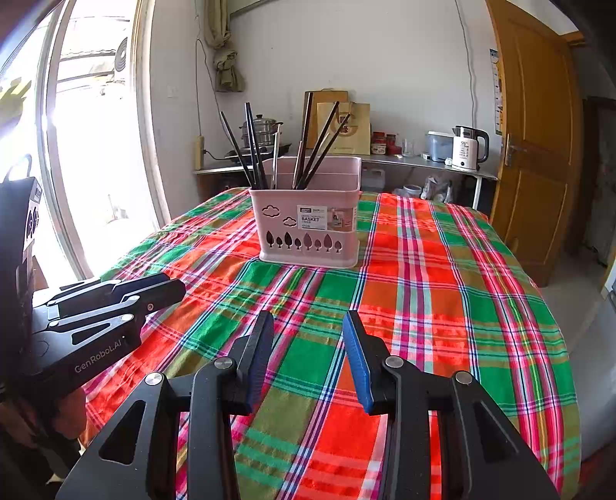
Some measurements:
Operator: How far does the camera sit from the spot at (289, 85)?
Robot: 1386 millimeters
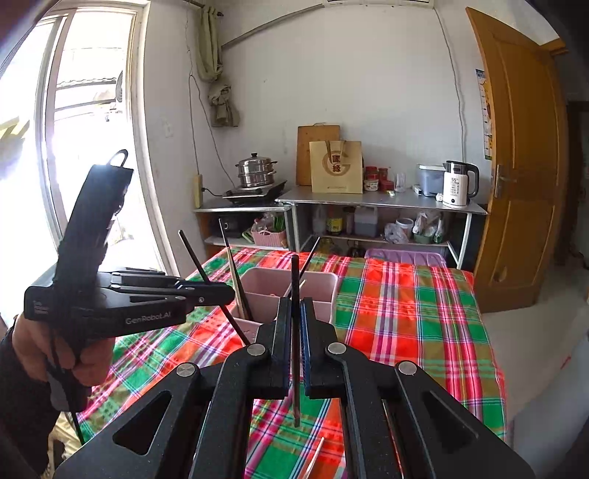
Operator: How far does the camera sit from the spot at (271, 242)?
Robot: 1410 millimeters
